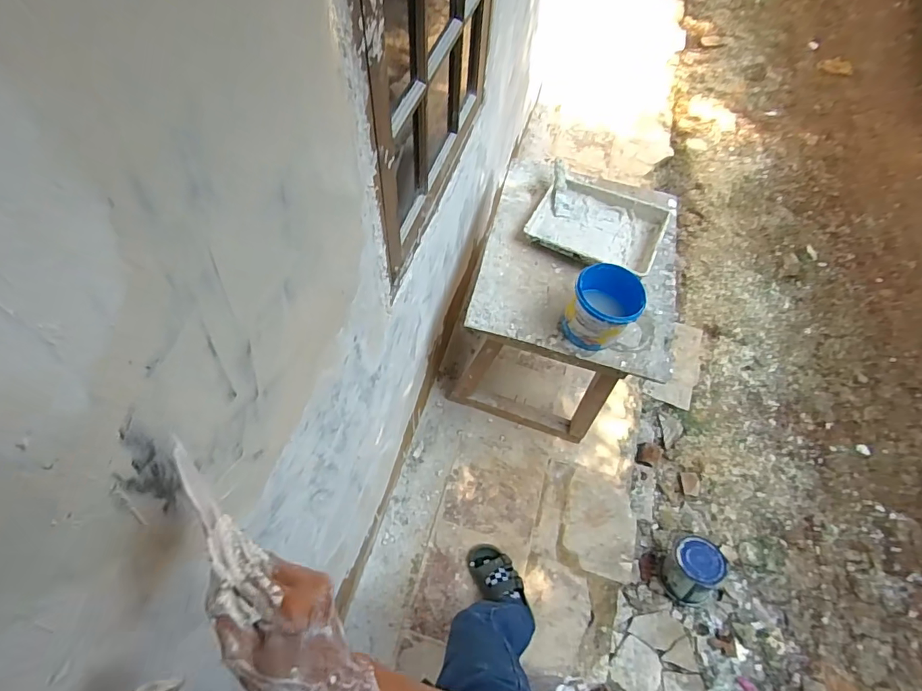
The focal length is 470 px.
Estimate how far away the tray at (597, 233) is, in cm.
137.3
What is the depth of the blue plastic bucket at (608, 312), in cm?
116.5
